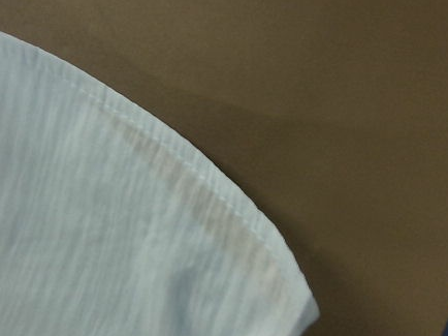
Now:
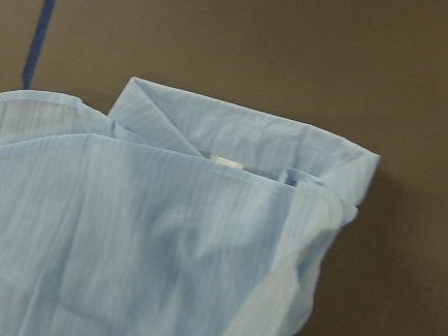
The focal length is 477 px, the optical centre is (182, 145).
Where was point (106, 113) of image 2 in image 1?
out of view
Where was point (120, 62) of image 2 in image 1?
out of view
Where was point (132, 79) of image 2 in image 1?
out of view
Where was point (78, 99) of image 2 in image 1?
out of view
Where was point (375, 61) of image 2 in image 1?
out of view
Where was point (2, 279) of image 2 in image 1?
out of view
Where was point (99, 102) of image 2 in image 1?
out of view
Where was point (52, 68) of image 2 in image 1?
out of view
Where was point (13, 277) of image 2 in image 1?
out of view
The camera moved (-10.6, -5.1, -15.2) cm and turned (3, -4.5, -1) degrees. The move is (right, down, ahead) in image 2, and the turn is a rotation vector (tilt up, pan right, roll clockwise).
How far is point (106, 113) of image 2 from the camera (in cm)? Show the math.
Match in image 1: out of view, so can't triangulate
Depth by eye ≈ 37.5 cm
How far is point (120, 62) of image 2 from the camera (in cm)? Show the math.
Match in image 1: out of view, so can't triangulate
Depth by eye ≈ 37.3 cm
